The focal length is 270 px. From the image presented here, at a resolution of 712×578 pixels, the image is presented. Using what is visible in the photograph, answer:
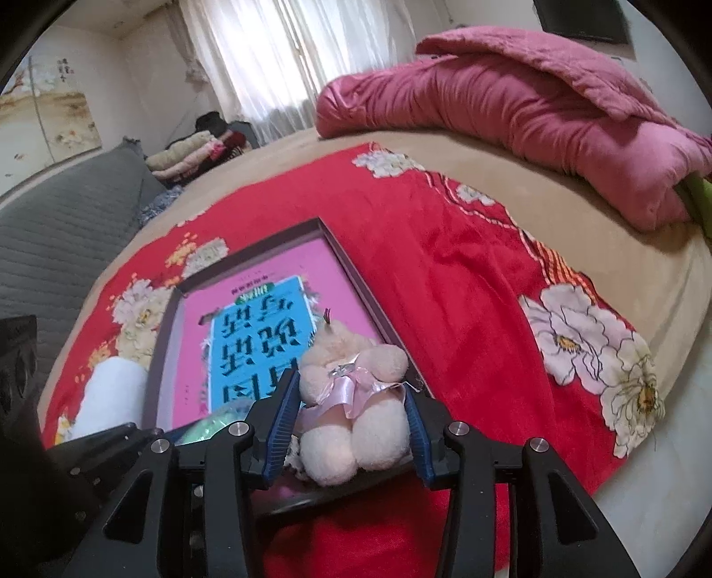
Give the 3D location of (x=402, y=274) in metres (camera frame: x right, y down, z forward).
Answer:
(0.048, -0.028, 0.252)

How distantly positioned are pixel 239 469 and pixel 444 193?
39.1 centimetres

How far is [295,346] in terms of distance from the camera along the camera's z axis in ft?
0.758

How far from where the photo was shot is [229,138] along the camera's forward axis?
1.833 metres

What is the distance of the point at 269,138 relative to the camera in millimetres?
2320

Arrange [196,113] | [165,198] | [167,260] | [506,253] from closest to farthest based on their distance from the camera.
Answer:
[506,253] → [167,260] → [165,198] → [196,113]

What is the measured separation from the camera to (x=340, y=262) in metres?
0.301

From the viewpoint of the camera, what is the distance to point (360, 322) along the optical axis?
23.2 centimetres

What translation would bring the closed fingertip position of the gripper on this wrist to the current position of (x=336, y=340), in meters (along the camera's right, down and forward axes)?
(-0.009, -0.017, 0.016)

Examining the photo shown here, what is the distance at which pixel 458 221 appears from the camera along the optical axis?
0.289 meters

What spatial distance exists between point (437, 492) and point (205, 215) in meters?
0.727

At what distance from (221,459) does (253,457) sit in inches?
0.41

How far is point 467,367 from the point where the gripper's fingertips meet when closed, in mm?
89

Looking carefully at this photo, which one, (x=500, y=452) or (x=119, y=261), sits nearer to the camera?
(x=500, y=452)

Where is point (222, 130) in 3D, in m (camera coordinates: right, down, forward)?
(-1.156, -1.570, 1.906)

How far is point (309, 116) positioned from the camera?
2284 mm

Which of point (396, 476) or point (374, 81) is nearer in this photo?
point (396, 476)

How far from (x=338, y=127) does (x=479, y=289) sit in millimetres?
992

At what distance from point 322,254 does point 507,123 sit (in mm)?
456

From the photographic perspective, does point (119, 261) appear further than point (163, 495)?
Yes

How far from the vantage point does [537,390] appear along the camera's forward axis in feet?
0.469

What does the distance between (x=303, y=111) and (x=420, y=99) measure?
219.2 centimetres

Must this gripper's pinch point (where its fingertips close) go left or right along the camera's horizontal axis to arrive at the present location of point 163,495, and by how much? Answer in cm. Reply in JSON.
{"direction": "left", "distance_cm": 4.8}

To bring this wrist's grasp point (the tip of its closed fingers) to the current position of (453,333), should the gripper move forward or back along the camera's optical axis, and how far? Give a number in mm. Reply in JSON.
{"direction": "forward", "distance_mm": 62}

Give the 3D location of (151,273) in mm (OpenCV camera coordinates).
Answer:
(-459, -71, 506)

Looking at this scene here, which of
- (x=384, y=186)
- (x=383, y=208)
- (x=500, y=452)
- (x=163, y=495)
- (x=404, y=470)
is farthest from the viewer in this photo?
(x=384, y=186)

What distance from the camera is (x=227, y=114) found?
1960 millimetres
